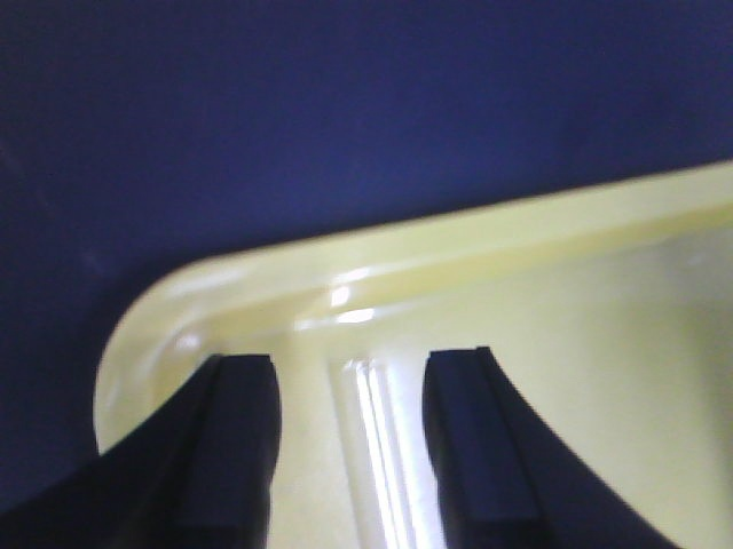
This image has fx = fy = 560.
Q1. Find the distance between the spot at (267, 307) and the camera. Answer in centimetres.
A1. It's 17.9 centimetres away.

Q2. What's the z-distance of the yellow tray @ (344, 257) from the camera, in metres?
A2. Roughly 0.183 metres from the viewpoint.

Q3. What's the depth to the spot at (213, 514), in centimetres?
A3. I'd estimate 7.1 centimetres.

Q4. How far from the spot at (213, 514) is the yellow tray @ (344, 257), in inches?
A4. They're about 4.6 inches apart.

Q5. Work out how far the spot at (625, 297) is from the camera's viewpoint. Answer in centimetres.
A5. Somewhere near 25.4 centimetres.

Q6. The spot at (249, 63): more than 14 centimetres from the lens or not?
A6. Yes.

